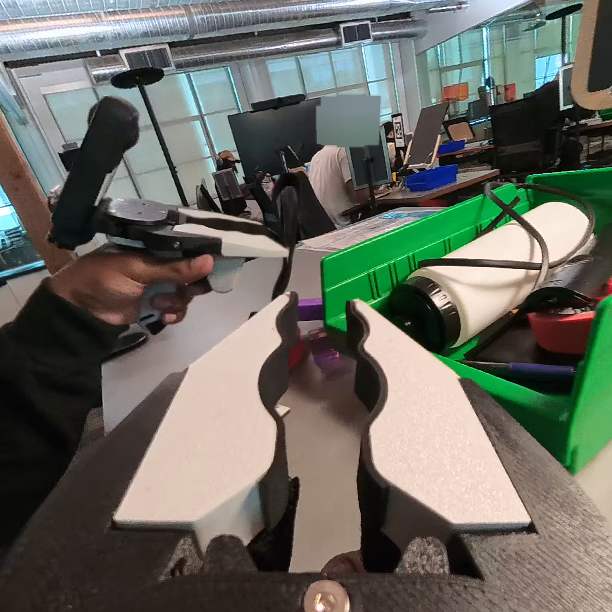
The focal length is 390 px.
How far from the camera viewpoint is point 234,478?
69 mm

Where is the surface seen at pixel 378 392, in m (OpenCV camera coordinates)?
(0.018, 0.022, 0.092)

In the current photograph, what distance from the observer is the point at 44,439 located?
0.346 metres

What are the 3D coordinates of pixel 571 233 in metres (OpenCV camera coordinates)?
(0.241, -0.061, 0.344)

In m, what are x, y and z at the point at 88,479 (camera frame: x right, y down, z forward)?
(-0.038, 0.032, 0.070)

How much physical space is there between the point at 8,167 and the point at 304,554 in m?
3.111

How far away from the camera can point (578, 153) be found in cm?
353.8

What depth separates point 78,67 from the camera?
5258mm

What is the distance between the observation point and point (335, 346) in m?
0.324

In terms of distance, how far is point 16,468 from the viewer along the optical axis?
334 mm

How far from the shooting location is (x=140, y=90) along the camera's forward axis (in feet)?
10.991

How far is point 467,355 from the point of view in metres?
0.299

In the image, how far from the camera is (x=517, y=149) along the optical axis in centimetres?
365.6
